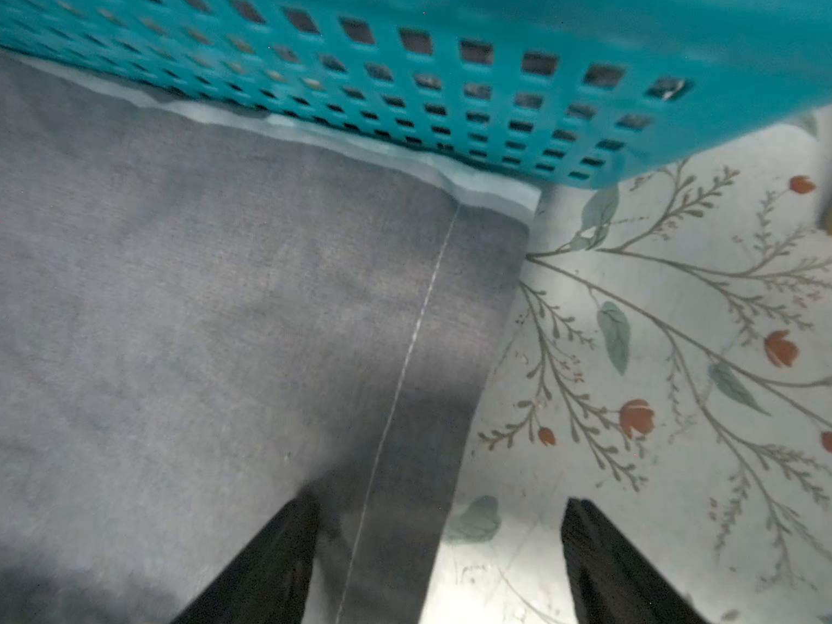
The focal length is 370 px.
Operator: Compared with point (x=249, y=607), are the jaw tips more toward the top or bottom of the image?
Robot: The jaw tips are nearer the top of the image than point (x=249, y=607).
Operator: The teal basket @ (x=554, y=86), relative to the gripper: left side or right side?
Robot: Right, judging by the image.
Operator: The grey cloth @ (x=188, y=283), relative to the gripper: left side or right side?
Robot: Left, judging by the image.
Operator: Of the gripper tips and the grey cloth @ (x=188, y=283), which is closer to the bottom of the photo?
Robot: The gripper tips are closer to the bottom edge than the grey cloth @ (x=188, y=283).
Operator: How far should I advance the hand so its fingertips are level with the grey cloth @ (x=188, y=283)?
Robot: Approx. 2.9 cm.
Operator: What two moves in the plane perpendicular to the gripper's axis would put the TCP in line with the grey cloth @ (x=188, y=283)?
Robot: Move 7.1 cm to the left and 5.0 cm up.
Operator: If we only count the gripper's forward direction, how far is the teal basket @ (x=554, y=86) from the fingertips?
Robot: About 1.4 cm along the axis.
